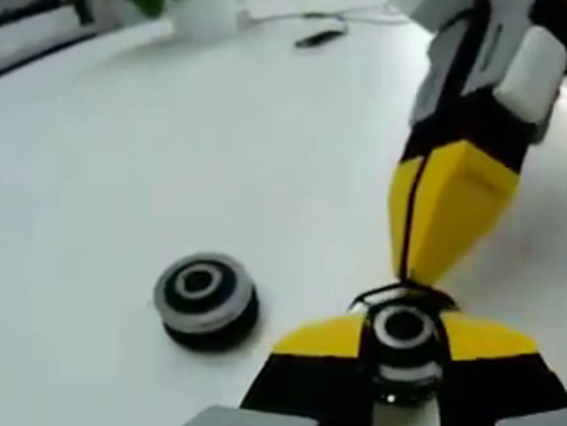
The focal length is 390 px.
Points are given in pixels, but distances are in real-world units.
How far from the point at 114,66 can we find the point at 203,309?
24.88 inches

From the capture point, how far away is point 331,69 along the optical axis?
1.472 feet

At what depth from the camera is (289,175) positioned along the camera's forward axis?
0.26 metres

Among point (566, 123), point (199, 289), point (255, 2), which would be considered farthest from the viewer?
point (255, 2)

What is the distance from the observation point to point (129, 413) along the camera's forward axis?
130 mm

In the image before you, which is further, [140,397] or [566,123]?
[566,123]

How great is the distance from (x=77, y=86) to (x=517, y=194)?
2.045 feet

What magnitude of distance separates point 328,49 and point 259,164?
1.145 feet

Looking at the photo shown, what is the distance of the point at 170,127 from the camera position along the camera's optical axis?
354 mm

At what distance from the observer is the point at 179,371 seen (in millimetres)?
146

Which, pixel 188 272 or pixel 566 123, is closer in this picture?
pixel 188 272

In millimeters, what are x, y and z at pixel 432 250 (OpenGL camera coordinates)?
(47, -13, -120)

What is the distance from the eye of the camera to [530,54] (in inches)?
4.06

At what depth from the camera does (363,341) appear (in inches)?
3.97

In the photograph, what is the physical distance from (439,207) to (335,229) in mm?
92

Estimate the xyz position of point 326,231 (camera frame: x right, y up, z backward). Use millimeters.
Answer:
(22, -10, -204)

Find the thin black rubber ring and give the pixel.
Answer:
(391, 292)

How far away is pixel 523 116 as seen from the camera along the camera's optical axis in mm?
110

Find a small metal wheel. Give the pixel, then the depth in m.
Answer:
(404,332), 0.125 m
